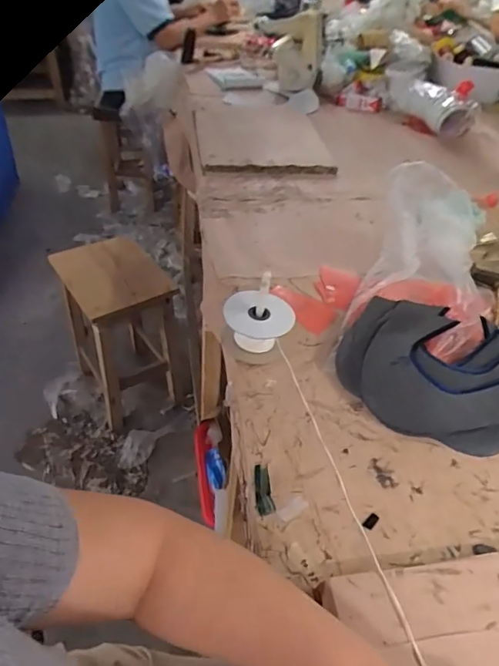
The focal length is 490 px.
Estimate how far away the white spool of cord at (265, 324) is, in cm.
65.8
